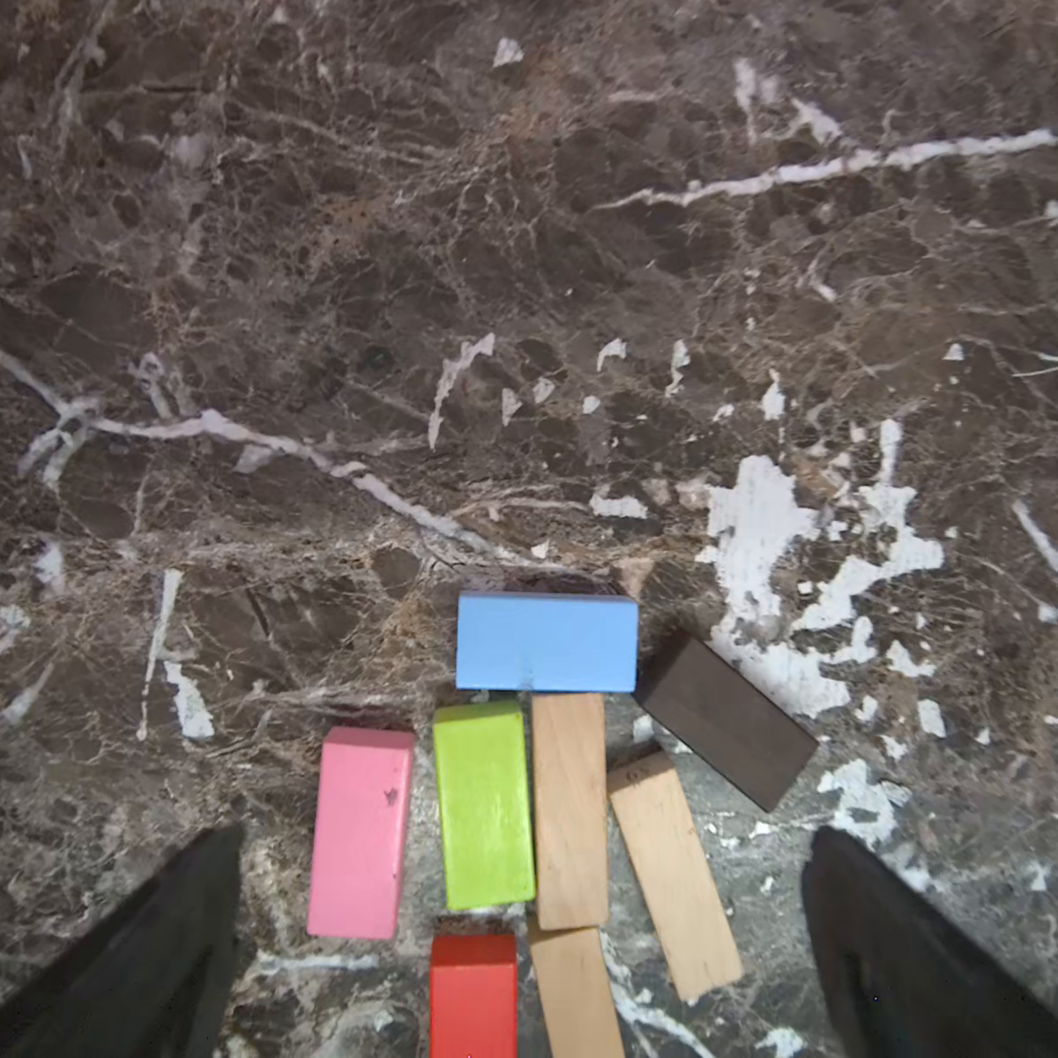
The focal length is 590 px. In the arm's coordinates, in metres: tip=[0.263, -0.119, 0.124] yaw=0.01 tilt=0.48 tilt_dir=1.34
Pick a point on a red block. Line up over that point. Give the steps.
Red block: pixel (473, 994)
Going straight down, the gripper lands at: (489, 688)
Offset right in the picture ≈ -0.006 m
Offset up in the picture ≈ -0.097 m
Picture right, in the arm's axes = (cos(yaw), sin(yaw)) = (cos(0.01), sin(0.01)) = (1.000, 0.010)
Picture up, in the arm's axes = (-sin(yaw), cos(yaw)) = (-0.010, 1.000)
Move = offset right × picture right + offset up × picture up = -0.006 × (1.000, 0.010) + (-0.097) × (-0.010, 1.000) = (-0.005, -0.097) m
Target = tip + move = (0.263, -0.119) + (-0.005, -0.097) = (0.258, -0.216) m
Distance to move = √((-0.005)² + (-0.097)²) = 0.097 m
Lined up already (within 0.02 m)? 0.097 ≥ 0.02, so no
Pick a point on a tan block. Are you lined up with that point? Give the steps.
Tan block: pixel (570, 812)
Going straight down, the gripper lands at: (489, 688)
Offset right in the picture ≈ 0.028 m
Offset up in the picture ≈ -0.040 m
Picture right, in the arm's axes = (cos(yaw), sin(yaw)) = (cos(0.01), sin(0.01)) = (1.000, 0.010)
Picture up, in the arm's axes = (-sin(yaw), cos(yaw)) = (-0.010, 1.000)
Move = offset right × picture right + offset up × picture up = 0.028 × (1.000, 0.010) + (-0.040) × (-0.010, 1.000) = (0.028, -0.040) m
Target = tip + move = (0.263, -0.119) + (0.028, -0.040) = (0.291, -0.159) m
Distance to move = √(0.028² + (-0.040)²) = 0.049 m
Lined up (within 0.02 m)? 0.049 ≥ 0.02, so no
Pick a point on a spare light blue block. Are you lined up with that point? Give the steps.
Spare light blue block: pixel (546, 642)
Going straight down, the gripper lands at: (489, 688)
Offset right in the picture ≈ 0.019 m
Offset up in the picture ≈ 0.014 m
Picture right, in the arm's axes = (cos(yaw), sin(yaw)) = (cos(0.01), sin(0.01)) = (1.000, 0.010)
Picture up, in the arm's axes = (-sin(yaw), cos(yaw)) = (-0.010, 1.000)
Move = offset right × picture right + offset up × picture up = 0.019 × (1.000, 0.010) + 0.014 × (-0.010, 1.000) = (0.019, 0.014) m
Target = tip + move = (0.263, -0.119) + (0.019, 0.014) = (0.282, -0.105) m
Distance to move = √(0.019² + 0.014²) = 0.024 m
Lined up (within 0.02 m)? 0.024 ≥ 0.02, so no
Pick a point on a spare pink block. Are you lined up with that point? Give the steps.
Spare pink block: pixel (361, 834)
Going straight down, the gripper lands at: (489, 688)
Offset right in the picture ≈ -0.042 m
Offset up in the picture ≈ -0.044 m
Picture right, in the arm's axes = (cos(yaw), sin(yaw)) = (cos(0.01), sin(0.01)) = (1.000, 0.010)
Picture up, in the arm's axes = (-sin(yaw), cos(yaw)) = (-0.010, 1.000)
Move = offset right × picture right + offset up × picture up = -0.042 × (1.000, 0.010) + (-0.044) × (-0.010, 1.000) = (-0.042, -0.044) m
Target = tip + move = (0.263, -0.119) + (-0.042, -0.044) = (0.221, -0.163) m
Distance to move = √((-0.042)² + (-0.044)²) = 0.061 m
Lined up (within 0.02 m)? 0.061 ≥ 0.02, so no
